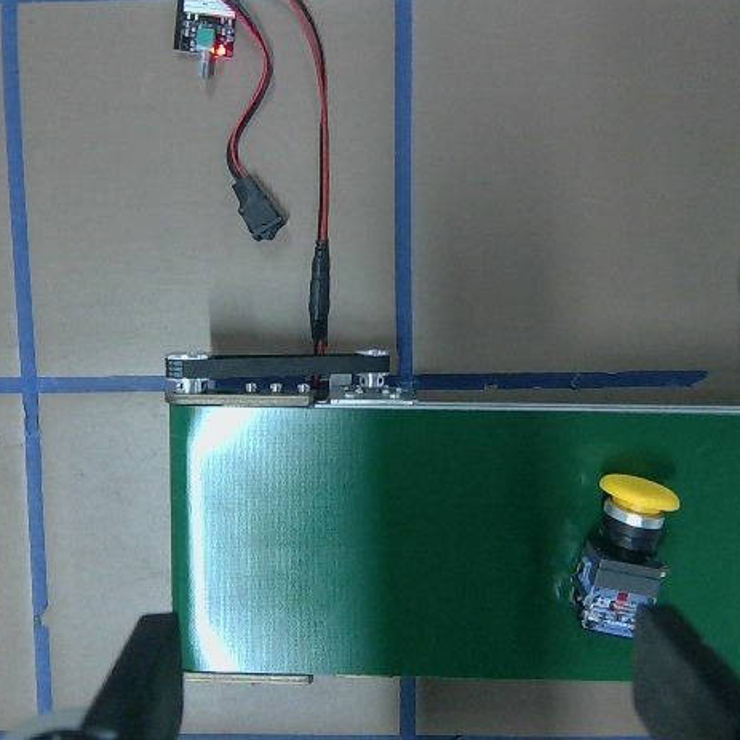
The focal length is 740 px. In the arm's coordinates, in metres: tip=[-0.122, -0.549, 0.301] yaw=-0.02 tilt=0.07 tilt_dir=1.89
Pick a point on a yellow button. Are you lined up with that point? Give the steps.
Yellow button: at (638, 496)
Spot straight below the gripper: (380, 444)
Offset right in the picture ≈ 0.130 m
Offset up in the picture ≈ -0.026 m
Picture right, in the arm's axes = (cos(yaw), sin(yaw)) = (cos(-0.02), sin(-0.02)) = (1.000, -0.020)
Picture up, in the arm's axes = (-sin(yaw), cos(yaw)) = (0.020, 1.000)
Move = offset right * picture right + offset up * picture up = 0.130 * (1.000, -0.020) + (-0.026) * (0.020, 1.000) = (0.129, -0.029) m
Goal = tip + move = (-0.122, -0.549) + (0.129, -0.029) = (0.007, -0.578) m
Length of the move = sqrt(0.129^2 + (-0.029)^2) = 0.132 m
Lined up (within 0.02 m)? 0.132 >= 0.02, so no
